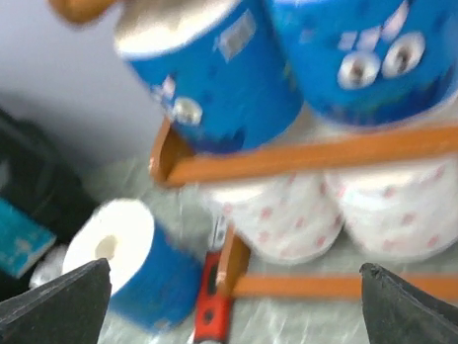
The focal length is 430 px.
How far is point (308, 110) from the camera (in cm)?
30.9
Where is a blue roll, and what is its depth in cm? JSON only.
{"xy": [195, 42], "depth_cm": 25.0}
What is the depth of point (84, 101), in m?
0.576
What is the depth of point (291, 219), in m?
0.366
